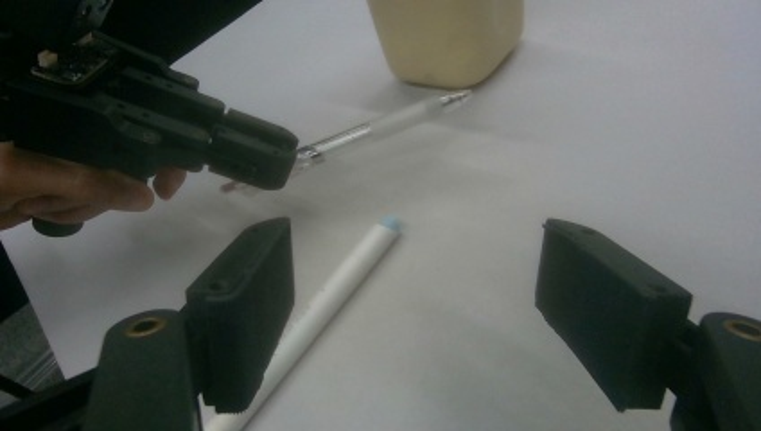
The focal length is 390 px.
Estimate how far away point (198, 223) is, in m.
0.264
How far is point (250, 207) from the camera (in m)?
0.258
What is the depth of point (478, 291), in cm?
17.1
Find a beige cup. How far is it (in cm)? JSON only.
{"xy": [446, 36], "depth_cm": 24.0}
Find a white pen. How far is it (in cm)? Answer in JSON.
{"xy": [336, 288], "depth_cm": 18.6}
